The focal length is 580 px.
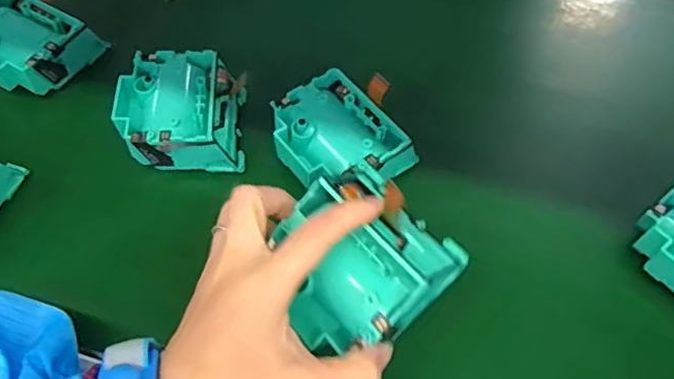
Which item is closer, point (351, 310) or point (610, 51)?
point (351, 310)

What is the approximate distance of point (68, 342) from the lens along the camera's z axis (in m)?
0.279

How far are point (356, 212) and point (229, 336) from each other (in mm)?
79

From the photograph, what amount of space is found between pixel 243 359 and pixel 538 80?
0.681 metres

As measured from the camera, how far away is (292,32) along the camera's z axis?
2.348 ft

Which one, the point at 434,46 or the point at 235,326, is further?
the point at 434,46

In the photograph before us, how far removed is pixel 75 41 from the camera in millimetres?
389

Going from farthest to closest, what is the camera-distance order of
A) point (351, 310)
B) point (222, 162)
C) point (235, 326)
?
point (222, 162) > point (351, 310) > point (235, 326)

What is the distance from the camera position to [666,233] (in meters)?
0.340

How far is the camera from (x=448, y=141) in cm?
87.1

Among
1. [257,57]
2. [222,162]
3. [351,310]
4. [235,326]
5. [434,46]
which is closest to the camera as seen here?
[235,326]

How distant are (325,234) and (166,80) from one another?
0.180 metres

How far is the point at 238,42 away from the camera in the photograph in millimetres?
680

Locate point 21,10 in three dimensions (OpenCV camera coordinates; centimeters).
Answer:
(-22.7, -12.8, 39.2)

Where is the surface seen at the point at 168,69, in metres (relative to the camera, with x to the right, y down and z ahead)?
(-0.113, -0.080, 0.375)

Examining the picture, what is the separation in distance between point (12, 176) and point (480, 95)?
64.5 centimetres

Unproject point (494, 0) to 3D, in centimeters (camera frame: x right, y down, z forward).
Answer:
(20.3, -24.8, 76.6)

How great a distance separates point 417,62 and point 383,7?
0.320ft

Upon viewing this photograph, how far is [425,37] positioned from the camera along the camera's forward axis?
79.1 centimetres

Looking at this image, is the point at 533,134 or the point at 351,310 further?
the point at 533,134

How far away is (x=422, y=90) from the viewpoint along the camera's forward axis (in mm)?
833

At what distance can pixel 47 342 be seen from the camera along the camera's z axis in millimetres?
264

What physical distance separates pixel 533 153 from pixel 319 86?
0.556m
